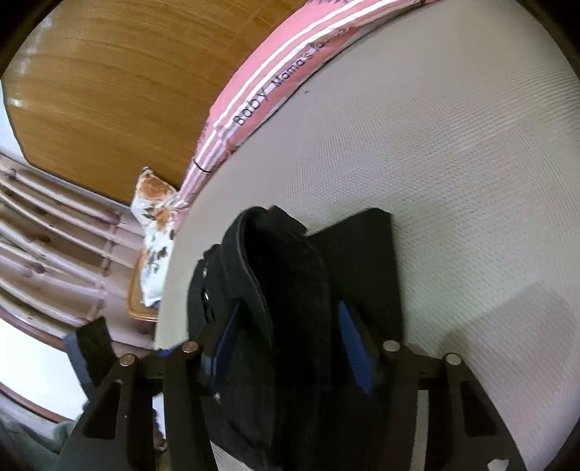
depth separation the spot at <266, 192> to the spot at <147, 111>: 249 mm.
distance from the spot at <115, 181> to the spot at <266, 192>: 1071 mm.
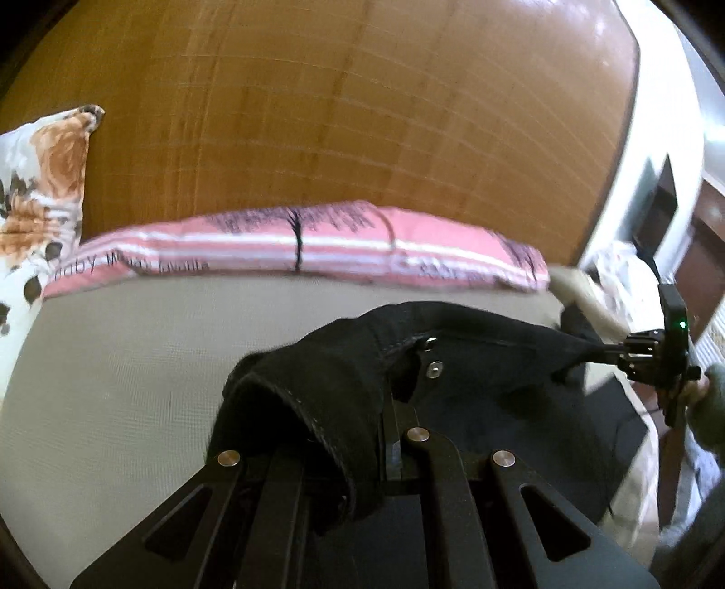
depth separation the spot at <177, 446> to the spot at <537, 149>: 373 mm.
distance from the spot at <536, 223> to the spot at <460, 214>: 299 mm.
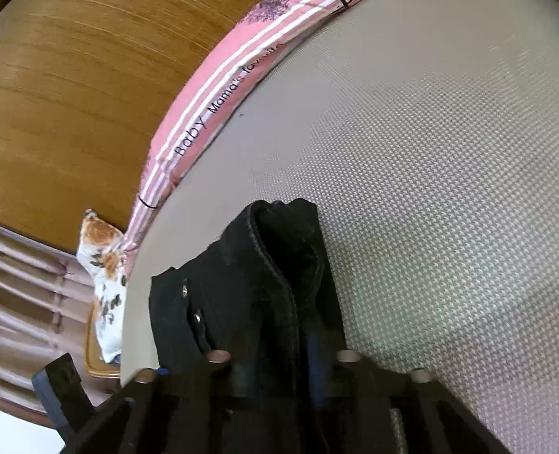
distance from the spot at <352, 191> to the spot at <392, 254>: 52 mm.
